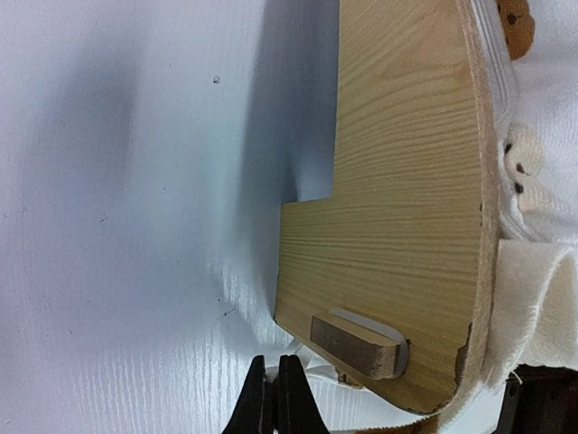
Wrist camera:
Operator: What's the distance to the footboard at pixel <398, 200> from the camera position? Give it in cm.
Robot: About 8.5 centimetres.
Operator: Kindly provide the distance between point <234, 334> and the footboard at pixel <398, 200>. Give it in cm.
Robot: About 10.4 centimetres.
Operator: distance from camera to point <376, 41>? Give it in cm.
Robot: About 10.0 centimetres.
Operator: Can you tell how far point <234, 334> is from the camera? Give it in cm.
Robot: About 14.4 centimetres.
Operator: Depth of point <197, 16> from the viewer? Give it in cm.
Robot: About 14.4 centimetres.
